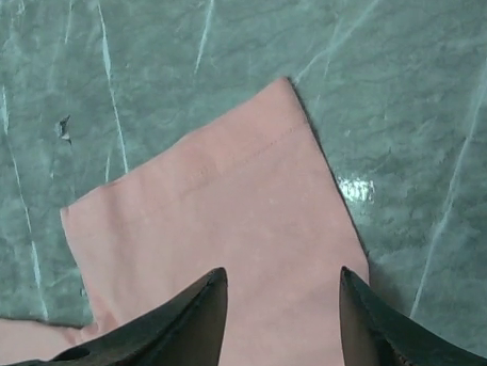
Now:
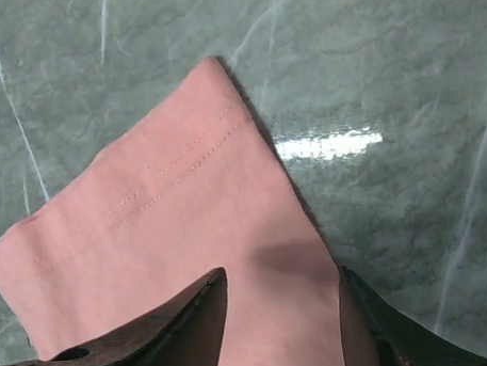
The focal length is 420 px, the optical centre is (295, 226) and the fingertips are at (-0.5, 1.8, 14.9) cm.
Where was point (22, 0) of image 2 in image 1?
[140, 22]
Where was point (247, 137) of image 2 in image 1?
[303, 133]
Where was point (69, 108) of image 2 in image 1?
[161, 102]
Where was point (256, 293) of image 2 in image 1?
[292, 250]
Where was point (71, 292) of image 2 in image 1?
[134, 247]
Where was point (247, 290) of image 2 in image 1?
[286, 247]
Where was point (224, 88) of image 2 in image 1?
[290, 98]
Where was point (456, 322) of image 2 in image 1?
[437, 275]
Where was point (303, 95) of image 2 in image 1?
[344, 107]
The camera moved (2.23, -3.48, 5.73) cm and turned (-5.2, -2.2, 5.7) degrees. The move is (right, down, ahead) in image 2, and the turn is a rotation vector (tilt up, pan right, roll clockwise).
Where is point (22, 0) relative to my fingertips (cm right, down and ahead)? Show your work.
In image 1: (140, 22)
Lens distortion: small
With the camera's turn undone = (140, 22) rotated by (5.2, 2.2, -5.7) degrees = (129, -7)
Shift in x = 129 - 22 = 107 px
Pixels from centre = 129 - 295 = -166 px
Depth = (focal length × move right - pixels from centre × move ahead) / shift = (420 × 2.23 - (-166) × 5.73) / 107 = (936.6 - (-951.18)) / 107 = 1887.78 / 107 = 17.6 cm
Right of the camera ≈ -11.6 cm
Down from the camera ≈ -9.5 cm
Offset = (right, down, depth) - fingertips = (-11.6, -9.5, 17.6) - (-0.5, 1.8, 14.9) = (-11.1, -11.3, 2.7) cm
Between the fingers? no
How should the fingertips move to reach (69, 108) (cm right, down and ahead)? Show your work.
In image 1: (161, 102)
Lens distortion: small
With the camera's turn undone = (161, 102) rotated by (5.2, 2.2, -5.7) degrees = (161, 75)
Shift in x = 161 - 69 = 92 px
Pixels from centre = 161 - 295 = -134 px
Depth = (focal length × move right - pixels from centre × move ahead) / shift = (420 × 2.23 - (-134) × 5.73) / 92 = (936.6 - (-767.82)) / 92 = 1704.42 / 92 = 18.5 cm
Right of the camera ≈ -10.1 cm
Down from the camera ≈ -5.3 cm
Offset = (right, down, depth) - fingertips = (-10.1, -5.3, 18.5) - (-0.5, 1.8, 14.9) = (-9.6, -7.1, 3.6) cm
Between the fingers? no
